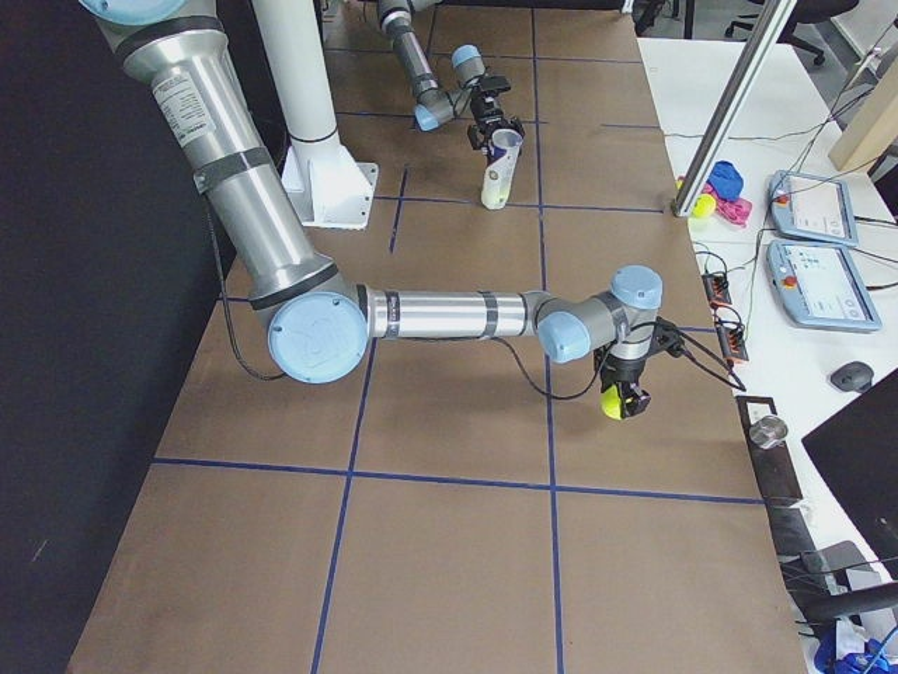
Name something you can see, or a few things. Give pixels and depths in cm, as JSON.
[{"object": "aluminium frame post", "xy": [764, 35], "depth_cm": 103.6}, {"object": "black computer mouse", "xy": [850, 375], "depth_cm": 124.0}, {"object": "small metal cup", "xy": [768, 431], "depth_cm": 108.7}, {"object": "blue cloth", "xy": [726, 180], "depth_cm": 167.1}, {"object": "black monitor", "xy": [855, 451], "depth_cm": 88.5}, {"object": "pink cloth", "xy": [738, 211], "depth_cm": 158.1}]
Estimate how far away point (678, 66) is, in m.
2.096
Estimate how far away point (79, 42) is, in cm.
83.8
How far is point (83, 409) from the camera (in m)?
0.949
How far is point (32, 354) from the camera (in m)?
0.810
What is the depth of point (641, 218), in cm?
144.6
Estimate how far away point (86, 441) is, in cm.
96.8
